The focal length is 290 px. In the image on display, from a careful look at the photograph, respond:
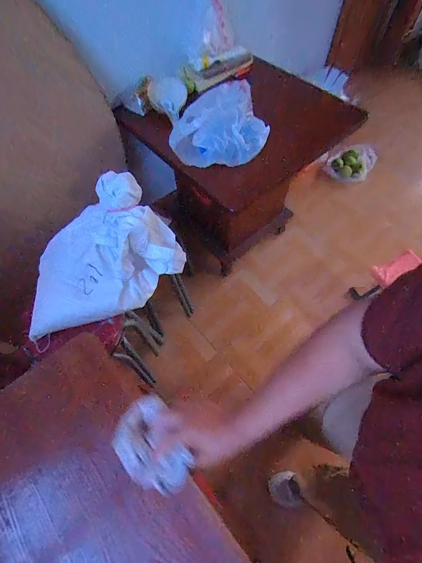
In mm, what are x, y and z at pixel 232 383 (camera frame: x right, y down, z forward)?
(96, 464, 1294)

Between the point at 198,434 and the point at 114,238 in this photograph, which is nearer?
the point at 198,434

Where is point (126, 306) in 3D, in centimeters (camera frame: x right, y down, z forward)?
(-22.5, 6.7, 75.6)

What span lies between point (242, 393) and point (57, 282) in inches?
36.70

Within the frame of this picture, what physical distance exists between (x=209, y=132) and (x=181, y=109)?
0.758 ft

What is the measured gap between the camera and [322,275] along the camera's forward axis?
1.442 meters

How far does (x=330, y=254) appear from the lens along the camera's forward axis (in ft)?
4.667

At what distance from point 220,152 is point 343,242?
933mm

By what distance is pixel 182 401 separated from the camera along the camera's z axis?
3.901 feet

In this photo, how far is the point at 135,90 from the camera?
90.9cm

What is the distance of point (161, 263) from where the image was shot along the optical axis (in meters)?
0.684

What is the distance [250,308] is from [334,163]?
838 millimetres

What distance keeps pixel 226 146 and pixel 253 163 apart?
13.7cm

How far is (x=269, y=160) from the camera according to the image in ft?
2.933

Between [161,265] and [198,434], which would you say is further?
[161,265]

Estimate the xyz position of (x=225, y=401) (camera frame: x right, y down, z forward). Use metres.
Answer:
(0.062, 0.522, 1.233)

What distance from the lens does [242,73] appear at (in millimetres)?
1094

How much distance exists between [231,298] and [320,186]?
664mm

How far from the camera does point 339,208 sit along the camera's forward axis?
1437mm

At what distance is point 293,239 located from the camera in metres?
1.377

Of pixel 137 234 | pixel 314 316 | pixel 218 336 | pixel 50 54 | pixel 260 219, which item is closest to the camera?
pixel 137 234

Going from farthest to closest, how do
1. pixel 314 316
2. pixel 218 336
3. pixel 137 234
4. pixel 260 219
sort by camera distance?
1. pixel 314 316
2. pixel 218 336
3. pixel 260 219
4. pixel 137 234
